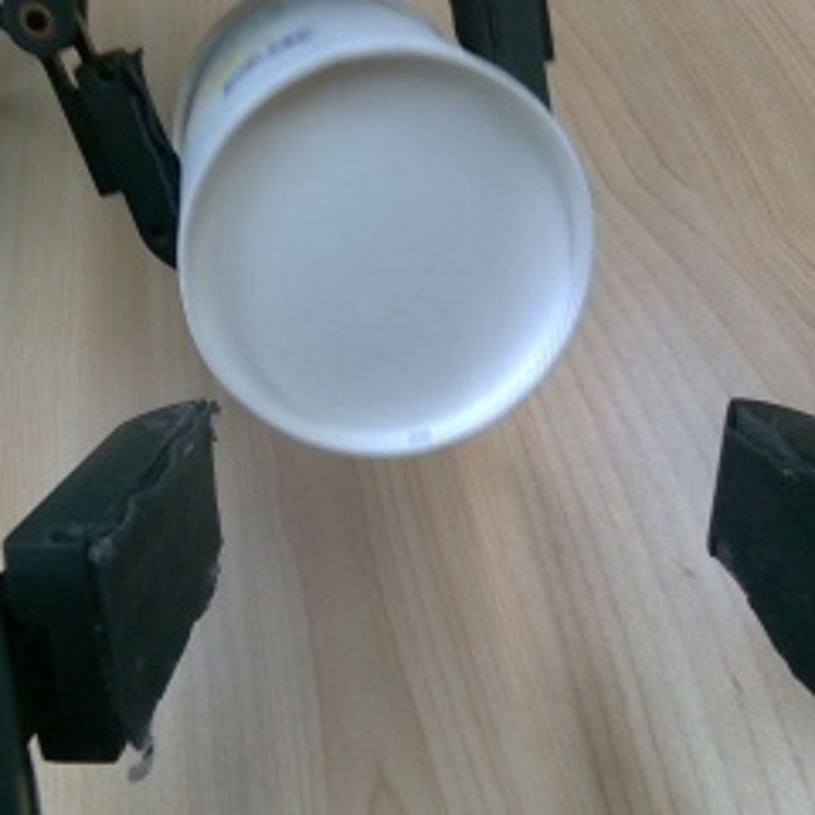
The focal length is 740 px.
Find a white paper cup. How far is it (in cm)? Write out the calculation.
Pixel: (385, 239)
Endpoints: (181, 227), (589, 227)
Span in pixels = 589 − 181 = 408 px
True span ≈ 5.8 cm
Depth = focal length × true span / span in pixels = 740 × 5.8 / 408 = 10.5 cm
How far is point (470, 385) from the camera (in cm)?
11.6
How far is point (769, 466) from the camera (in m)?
0.083
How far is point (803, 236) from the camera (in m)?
0.209
